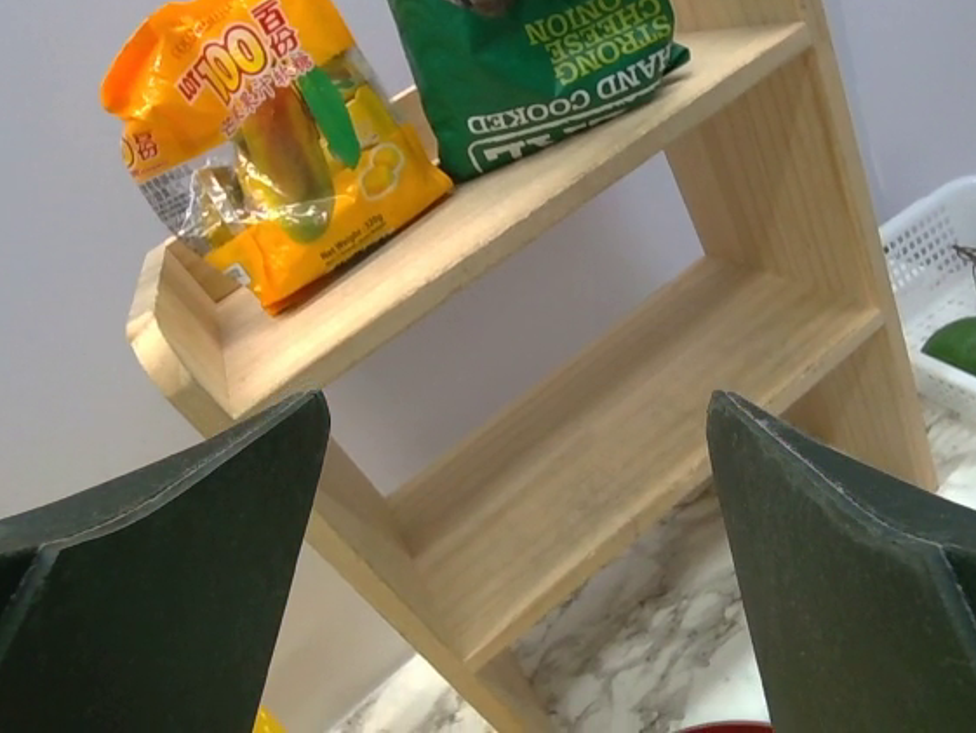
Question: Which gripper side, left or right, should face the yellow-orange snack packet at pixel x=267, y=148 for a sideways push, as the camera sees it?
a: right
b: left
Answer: b

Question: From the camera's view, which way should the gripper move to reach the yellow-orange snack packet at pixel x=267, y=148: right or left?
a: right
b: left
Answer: b

